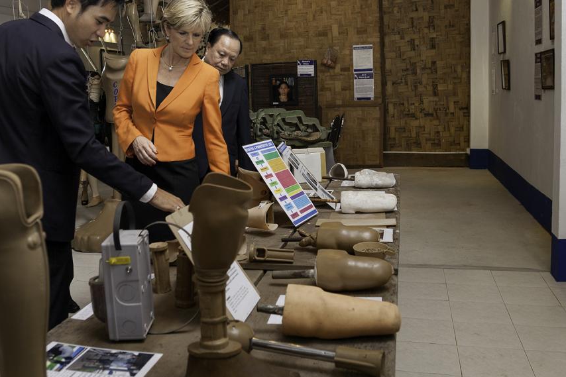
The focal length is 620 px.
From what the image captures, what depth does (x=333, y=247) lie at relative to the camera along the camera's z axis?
2.10m

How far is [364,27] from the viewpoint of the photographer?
1047cm

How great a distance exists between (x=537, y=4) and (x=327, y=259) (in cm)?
560

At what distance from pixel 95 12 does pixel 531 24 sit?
19.1ft

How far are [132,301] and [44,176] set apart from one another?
0.78 m

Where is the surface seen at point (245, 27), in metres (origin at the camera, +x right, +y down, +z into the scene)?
(-0.65, -2.80, 10.77)

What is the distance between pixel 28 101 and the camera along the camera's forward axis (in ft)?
6.21

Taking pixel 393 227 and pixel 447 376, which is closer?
pixel 393 227

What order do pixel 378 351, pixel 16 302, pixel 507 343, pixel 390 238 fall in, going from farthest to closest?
pixel 507 343, pixel 390 238, pixel 378 351, pixel 16 302

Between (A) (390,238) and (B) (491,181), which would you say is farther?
(B) (491,181)

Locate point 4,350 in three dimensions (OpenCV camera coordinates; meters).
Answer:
(-0.40, 0.23, 0.88)

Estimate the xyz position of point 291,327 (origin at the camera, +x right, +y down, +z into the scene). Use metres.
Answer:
(0.02, 0.32, 1.42)

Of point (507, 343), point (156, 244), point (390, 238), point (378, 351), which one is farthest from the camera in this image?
point (507, 343)

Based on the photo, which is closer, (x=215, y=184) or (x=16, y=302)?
(x=16, y=302)

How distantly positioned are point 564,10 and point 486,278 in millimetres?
1943

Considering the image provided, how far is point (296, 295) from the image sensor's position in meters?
1.43

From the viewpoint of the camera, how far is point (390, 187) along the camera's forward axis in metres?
3.42

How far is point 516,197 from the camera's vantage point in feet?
24.9

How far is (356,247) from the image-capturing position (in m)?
1.93

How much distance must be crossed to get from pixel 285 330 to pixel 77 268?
4.09 metres

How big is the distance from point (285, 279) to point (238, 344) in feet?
2.27

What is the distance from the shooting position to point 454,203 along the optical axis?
7.50m

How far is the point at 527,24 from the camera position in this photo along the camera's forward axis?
22.7 ft
